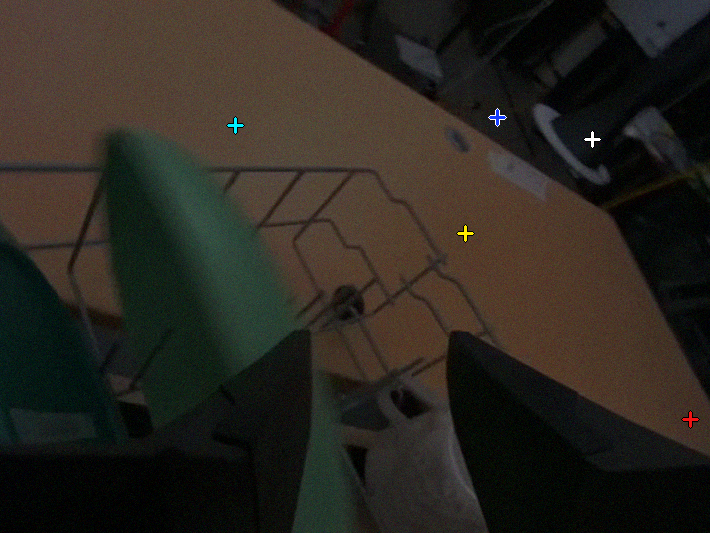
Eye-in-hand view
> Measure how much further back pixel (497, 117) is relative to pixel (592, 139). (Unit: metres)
Approximately 1.671 m
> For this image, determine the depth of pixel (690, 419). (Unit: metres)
Approximately 0.954 m
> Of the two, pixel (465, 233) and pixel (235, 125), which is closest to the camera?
Pixel (235, 125)
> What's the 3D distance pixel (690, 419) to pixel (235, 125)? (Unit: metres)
Approximately 0.989 m
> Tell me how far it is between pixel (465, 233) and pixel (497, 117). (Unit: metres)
Approximately 3.008 m
